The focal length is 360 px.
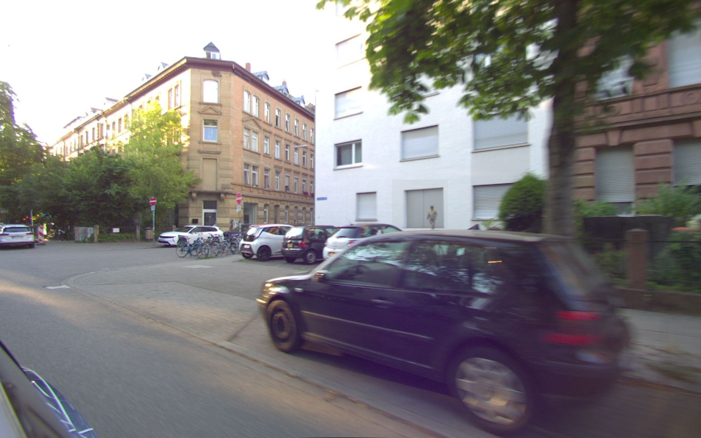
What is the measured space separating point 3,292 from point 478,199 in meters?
15.0

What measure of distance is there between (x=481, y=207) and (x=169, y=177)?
22386 mm

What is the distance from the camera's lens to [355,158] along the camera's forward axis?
1953 centimetres

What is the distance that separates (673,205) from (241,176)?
30501 mm

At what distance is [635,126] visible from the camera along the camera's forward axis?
1156 centimetres

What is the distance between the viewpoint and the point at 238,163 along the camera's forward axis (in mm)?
33354

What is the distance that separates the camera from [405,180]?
676 inches

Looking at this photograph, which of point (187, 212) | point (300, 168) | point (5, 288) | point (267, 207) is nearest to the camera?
point (5, 288)

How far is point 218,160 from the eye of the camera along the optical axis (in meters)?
32.0

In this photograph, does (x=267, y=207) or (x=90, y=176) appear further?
(x=267, y=207)

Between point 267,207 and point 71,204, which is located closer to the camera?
point 71,204

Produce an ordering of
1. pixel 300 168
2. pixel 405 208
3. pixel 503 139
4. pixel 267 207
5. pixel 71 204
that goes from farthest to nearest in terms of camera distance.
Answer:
1. pixel 300 168
2. pixel 267 207
3. pixel 71 204
4. pixel 405 208
5. pixel 503 139

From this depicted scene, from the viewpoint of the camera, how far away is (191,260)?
1623cm

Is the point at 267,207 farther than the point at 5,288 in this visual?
Yes

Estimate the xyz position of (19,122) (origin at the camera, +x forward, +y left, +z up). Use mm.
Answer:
(47519, 42475, 12063)

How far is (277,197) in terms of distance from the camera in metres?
39.6

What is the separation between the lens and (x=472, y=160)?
15.0 meters

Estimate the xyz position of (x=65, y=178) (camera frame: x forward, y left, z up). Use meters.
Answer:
(28.42, 21.84, 3.00)

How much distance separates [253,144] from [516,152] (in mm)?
27325

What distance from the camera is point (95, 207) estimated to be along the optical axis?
25823 mm

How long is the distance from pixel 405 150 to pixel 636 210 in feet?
29.7

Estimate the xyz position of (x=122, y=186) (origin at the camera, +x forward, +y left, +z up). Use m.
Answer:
(25.95, 15.84, 2.15)

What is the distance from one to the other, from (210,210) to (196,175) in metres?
3.18
